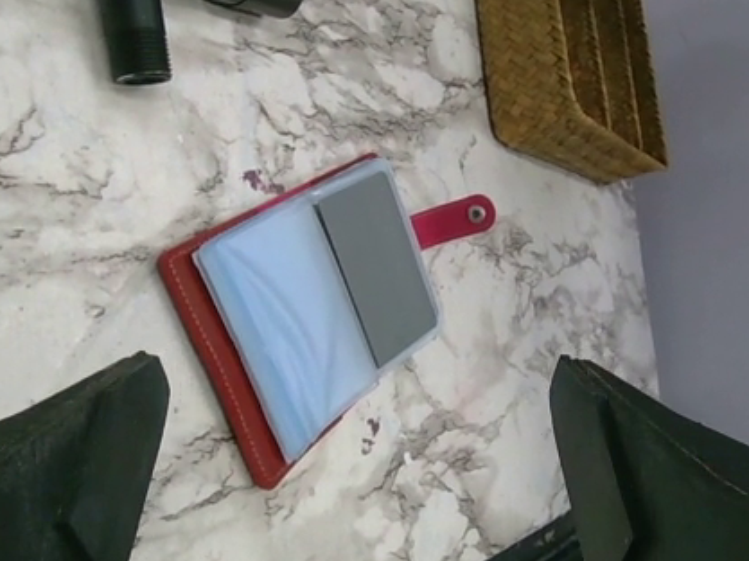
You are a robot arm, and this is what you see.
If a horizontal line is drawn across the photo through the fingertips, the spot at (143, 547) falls below it.
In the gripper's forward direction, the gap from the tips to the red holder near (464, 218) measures 20.1 cm.
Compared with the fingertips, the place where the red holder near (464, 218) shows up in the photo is higher.
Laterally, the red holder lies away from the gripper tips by 4.9 cm to the right.
